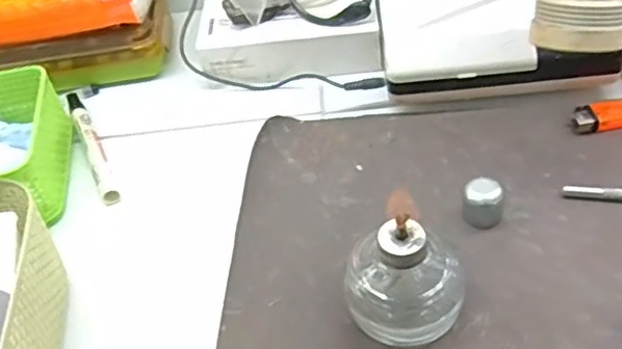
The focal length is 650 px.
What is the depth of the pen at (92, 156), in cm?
55.5
